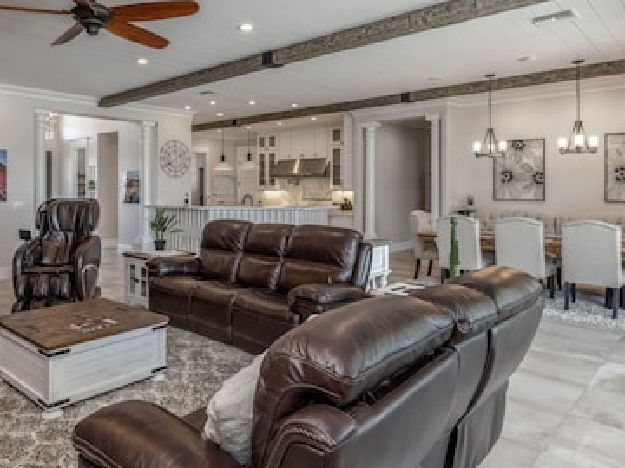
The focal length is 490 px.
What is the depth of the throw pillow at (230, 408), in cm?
128.3
